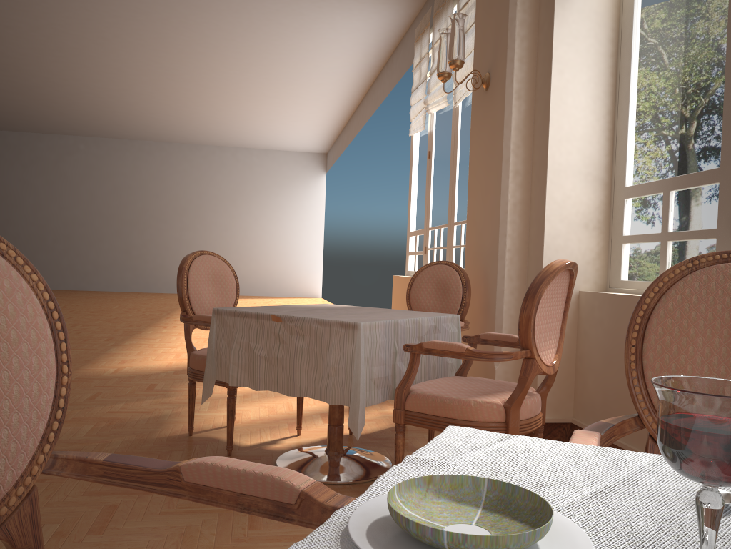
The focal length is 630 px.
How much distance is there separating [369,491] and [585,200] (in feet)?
9.54

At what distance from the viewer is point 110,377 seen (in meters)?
4.65

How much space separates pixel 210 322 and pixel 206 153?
1494cm

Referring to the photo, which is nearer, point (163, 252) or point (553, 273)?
point (553, 273)

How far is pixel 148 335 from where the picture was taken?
729cm

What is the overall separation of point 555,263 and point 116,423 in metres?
2.43

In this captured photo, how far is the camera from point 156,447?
2.94 m

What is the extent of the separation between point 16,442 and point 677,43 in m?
2.93

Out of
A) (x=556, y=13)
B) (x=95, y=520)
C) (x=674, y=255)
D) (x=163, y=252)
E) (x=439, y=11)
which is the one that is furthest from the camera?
(x=163, y=252)

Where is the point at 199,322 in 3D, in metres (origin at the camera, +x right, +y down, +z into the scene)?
(-0.78, 0.19, 2.96)

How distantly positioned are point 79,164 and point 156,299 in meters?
4.96

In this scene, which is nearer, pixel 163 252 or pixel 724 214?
pixel 724 214

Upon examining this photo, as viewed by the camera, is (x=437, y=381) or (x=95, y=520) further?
(x=437, y=381)

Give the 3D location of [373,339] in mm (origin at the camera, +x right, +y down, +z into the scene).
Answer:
(30, 209, 2299)

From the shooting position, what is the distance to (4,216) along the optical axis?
16157 millimetres

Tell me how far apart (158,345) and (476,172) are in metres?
4.11

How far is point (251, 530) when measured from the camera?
207cm

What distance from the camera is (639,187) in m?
2.96

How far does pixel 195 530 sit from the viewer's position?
2.06 m

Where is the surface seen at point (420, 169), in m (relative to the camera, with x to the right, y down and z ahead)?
(0.61, -1.24, 7.00)

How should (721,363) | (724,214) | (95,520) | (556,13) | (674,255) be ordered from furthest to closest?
1. (556,13)
2. (674,255)
3. (724,214)
4. (95,520)
5. (721,363)

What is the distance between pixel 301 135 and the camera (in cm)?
1522

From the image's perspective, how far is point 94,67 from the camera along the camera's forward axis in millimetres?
10444
